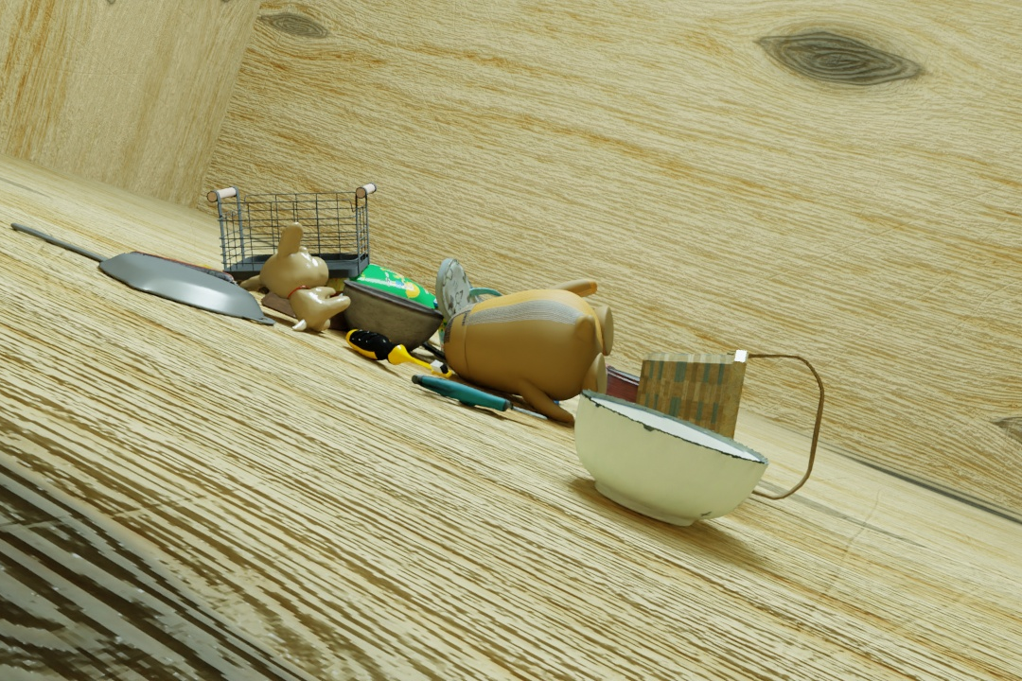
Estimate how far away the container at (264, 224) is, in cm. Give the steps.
Edges: (207, 195), (374, 191)
True size across the line of sight ≈ 26.0 cm
Size in the image = √((374 − 207)² + (195 − 191)²) = 167 px
Focal length ≈ 870 px
Depth = focal length × true size ÷ size in the image = 870 × 26.0 ÷ 167 = 135.4 cm
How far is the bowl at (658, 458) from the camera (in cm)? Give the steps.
Edges: (574, 425), (754, 489)
True size across the line of sight ≈ 15.3 cm
Size in the image = √((754 − 574)² + (489 − 425)²) = 191 px
Depth = focal length × true size ÷ size in the image = 870 × 15.3 ÷ 191 = 69.7 cm
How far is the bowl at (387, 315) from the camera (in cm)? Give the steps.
Edges: (343, 290), (441, 323)
True size across the line of sight ≈ 13.9 cm
Size in the image = √((441 − 343)² + (323 − 290)²) = 103 px
Depth = focal length × true size ÷ size in the image = 870 × 13.9 ÷ 103 = 117.4 cm
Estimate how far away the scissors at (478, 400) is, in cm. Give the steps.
Edges: (413, 376), (544, 419)
True size across the line of sight ≈ 14.2 cm
Size in the image = √((544 − 413)² + (419 − 376)²) = 138 px
Depth = focal length × true size ÷ size in the image = 870 × 14.2 ÷ 138 = 89.5 cm
